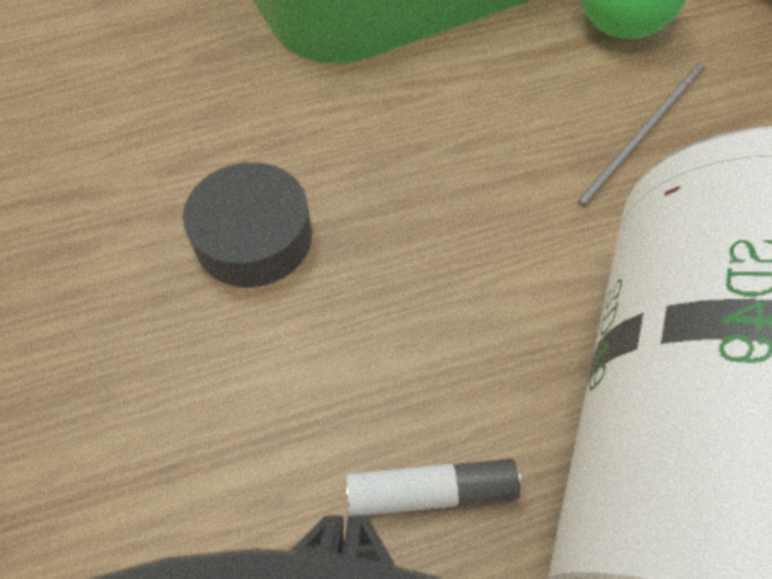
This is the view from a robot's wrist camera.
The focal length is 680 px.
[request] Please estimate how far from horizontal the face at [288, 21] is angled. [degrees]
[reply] Approx. 89°
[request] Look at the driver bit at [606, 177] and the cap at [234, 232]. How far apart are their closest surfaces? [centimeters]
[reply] Approx. 8.9 cm
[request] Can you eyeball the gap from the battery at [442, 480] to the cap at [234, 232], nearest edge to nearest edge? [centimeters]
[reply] Approx. 6.6 cm
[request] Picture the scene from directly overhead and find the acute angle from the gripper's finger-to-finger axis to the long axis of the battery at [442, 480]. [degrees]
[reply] Approx. 5°
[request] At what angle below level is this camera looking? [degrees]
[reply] Approx. 60°
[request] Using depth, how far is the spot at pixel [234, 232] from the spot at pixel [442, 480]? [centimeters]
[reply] Approx. 9.5 cm
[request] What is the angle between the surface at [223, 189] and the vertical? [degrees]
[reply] Approx. 90°
